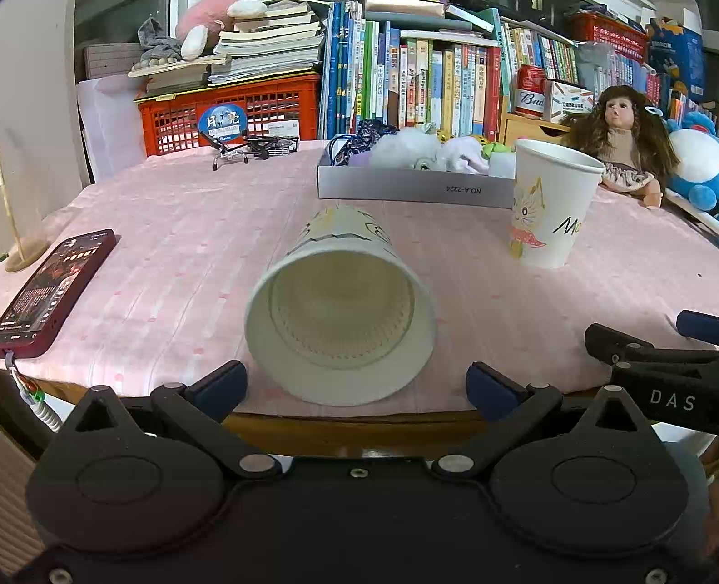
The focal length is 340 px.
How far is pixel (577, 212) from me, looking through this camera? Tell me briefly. Depth: 21.0cm.
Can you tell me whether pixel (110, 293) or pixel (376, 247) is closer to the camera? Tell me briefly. Pixel (376, 247), by the look of it.
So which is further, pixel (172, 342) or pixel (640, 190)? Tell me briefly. Pixel (640, 190), I'd say.
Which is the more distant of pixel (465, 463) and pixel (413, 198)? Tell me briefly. Looks like pixel (413, 198).
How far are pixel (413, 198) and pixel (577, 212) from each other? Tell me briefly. Approximately 17.1cm.
